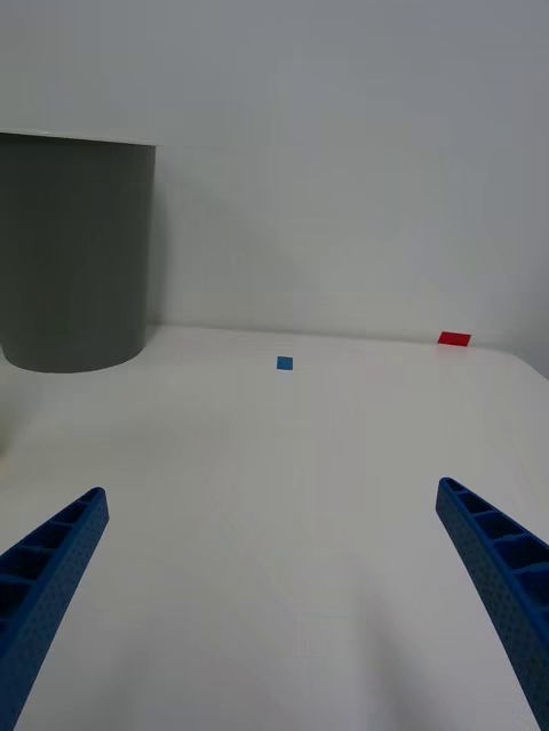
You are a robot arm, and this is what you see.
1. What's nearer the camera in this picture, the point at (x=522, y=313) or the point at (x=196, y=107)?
The point at (x=196, y=107).
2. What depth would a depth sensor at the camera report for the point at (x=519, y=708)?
Around 20.7 cm.
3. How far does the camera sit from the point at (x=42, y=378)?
Around 46.0 cm.
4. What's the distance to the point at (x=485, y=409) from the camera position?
Around 48.5 cm.
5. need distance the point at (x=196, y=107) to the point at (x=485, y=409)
Around 47.0 cm.
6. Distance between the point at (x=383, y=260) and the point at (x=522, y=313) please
Around 22.4 cm.
